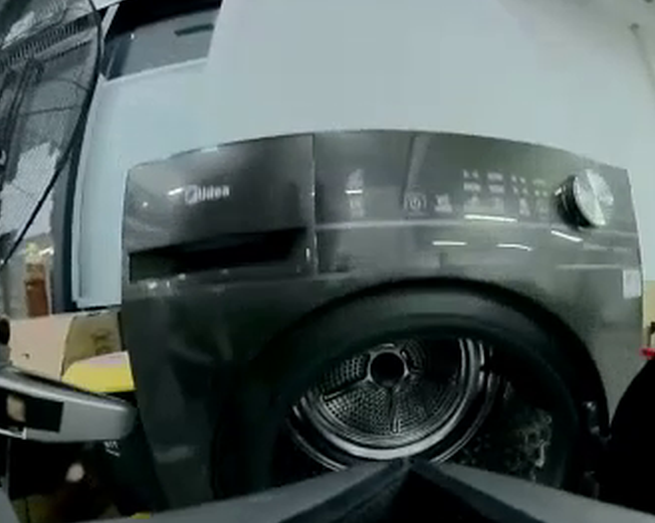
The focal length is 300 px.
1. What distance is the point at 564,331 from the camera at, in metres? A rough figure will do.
0.24 metres
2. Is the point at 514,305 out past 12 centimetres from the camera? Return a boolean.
True
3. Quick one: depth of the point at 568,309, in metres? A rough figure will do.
0.24 metres
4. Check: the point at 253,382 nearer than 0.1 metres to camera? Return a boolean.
False
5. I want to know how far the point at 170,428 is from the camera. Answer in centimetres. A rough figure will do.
27 centimetres
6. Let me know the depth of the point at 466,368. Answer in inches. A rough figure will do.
27 inches
